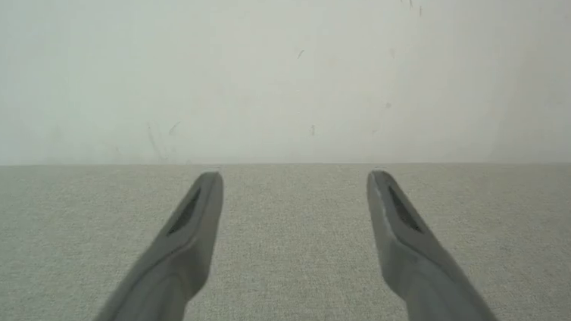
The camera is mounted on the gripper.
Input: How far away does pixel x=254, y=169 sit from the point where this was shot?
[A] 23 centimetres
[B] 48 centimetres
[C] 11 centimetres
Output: [B]
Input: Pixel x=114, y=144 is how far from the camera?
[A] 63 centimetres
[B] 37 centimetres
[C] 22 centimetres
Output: [A]
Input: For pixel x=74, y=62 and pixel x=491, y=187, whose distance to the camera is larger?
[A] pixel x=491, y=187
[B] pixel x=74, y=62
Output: [B]
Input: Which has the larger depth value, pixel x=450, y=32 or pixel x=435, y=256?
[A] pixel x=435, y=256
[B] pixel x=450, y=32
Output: [B]
